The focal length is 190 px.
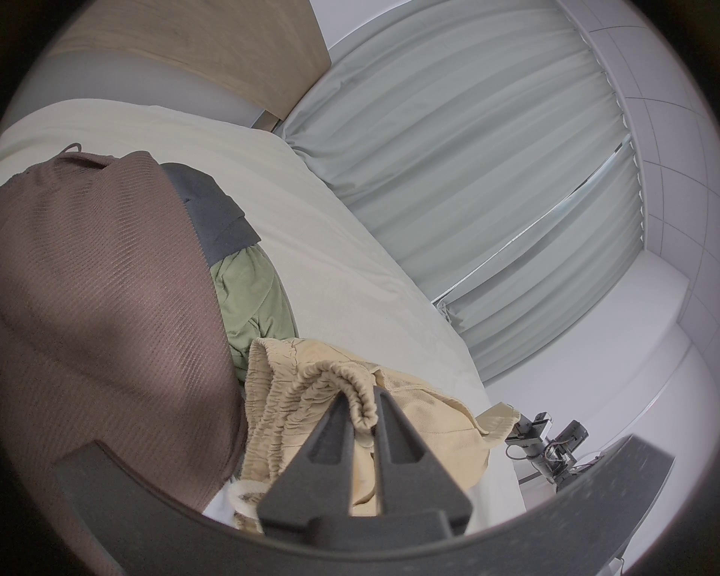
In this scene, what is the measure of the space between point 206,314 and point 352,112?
1.105 metres

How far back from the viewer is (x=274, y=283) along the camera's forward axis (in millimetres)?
197

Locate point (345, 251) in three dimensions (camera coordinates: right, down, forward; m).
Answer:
(-0.039, -0.102, 0.532)

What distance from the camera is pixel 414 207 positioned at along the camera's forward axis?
1015 millimetres

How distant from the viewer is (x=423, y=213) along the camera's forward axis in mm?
1025

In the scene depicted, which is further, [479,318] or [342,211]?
[479,318]

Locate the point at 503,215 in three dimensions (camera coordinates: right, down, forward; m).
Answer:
(0.873, -0.444, 0.969)

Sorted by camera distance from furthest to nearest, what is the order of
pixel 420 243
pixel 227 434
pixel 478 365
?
pixel 478 365, pixel 420 243, pixel 227 434

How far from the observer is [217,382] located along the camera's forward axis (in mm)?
98

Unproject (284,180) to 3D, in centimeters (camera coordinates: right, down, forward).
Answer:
(-21.7, -30.8, 49.2)

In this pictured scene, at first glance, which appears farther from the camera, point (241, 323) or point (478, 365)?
point (478, 365)

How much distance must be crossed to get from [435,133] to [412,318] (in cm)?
92.4

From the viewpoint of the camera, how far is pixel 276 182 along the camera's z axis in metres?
0.440

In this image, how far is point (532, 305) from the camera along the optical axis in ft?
4.175

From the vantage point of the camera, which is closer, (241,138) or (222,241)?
(222,241)

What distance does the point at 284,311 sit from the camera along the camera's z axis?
191mm

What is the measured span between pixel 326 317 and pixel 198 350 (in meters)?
0.202

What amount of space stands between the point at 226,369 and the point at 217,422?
0.036 meters

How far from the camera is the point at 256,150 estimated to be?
18.05 inches

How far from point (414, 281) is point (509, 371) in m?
1.562

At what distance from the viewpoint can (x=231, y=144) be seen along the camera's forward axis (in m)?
0.358

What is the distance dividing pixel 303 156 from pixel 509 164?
3.749ft

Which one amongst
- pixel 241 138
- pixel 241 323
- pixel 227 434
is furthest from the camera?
pixel 241 138
